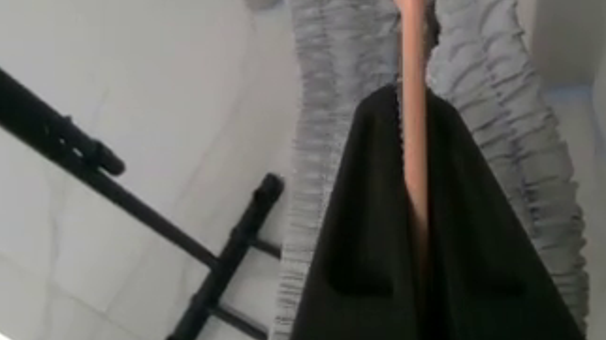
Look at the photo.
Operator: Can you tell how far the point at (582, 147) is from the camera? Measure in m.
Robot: Its depth is about 1.10 meters.
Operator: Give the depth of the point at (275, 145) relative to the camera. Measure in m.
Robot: Around 1.25 meters.
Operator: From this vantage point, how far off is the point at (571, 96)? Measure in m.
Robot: About 1.13 meters from the camera.
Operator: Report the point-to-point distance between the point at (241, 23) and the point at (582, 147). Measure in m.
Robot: I get 0.78 meters.
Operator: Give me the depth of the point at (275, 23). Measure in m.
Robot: The depth is 1.37 meters.
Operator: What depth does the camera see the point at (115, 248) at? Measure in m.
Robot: I'd say 1.26 meters.
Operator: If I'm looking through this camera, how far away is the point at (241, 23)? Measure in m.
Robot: It's 1.39 meters away.
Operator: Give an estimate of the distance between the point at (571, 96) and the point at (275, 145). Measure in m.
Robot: I get 0.59 meters.
